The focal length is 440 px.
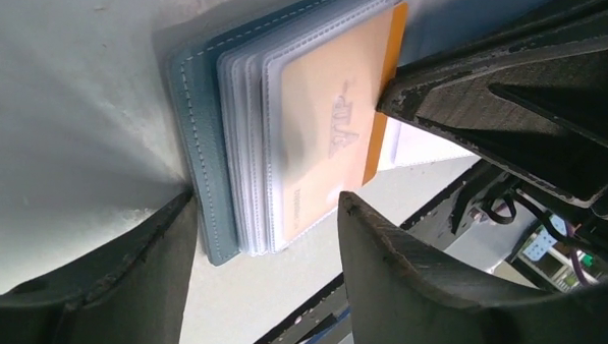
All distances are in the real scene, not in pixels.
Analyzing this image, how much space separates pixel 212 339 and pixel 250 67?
0.578 ft

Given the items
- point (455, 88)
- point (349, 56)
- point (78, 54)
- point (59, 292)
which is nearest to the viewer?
point (59, 292)

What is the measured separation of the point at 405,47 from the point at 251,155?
2.82 inches

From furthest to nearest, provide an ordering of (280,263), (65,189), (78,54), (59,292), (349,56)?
(280,263) > (349,56) > (65,189) > (78,54) > (59,292)

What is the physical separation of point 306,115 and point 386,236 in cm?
4.9

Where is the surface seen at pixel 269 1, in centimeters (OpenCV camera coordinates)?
(-1.0, -4.7, 11.8)

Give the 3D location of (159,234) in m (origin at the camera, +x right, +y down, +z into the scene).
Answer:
(-0.034, 0.015, 0.102)

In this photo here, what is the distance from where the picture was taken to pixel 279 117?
0.415ft

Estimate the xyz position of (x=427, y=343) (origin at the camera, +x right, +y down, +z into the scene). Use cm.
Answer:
(1.7, 2.5, 6.5)

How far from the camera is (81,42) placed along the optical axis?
0.091 m

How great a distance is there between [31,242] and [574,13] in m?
0.180

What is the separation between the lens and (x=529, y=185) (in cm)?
41.8

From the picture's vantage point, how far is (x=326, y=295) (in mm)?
314

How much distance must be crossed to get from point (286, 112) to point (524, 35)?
8.6cm

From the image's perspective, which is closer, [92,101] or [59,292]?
[59,292]

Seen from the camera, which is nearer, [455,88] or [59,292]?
[59,292]

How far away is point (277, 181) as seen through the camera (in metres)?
0.146

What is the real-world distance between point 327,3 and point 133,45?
0.058 m

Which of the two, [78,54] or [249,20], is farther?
[249,20]

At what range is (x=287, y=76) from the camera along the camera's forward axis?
0.390ft

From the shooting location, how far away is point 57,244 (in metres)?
0.123

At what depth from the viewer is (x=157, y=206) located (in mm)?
141

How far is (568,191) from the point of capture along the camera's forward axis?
0.163 m
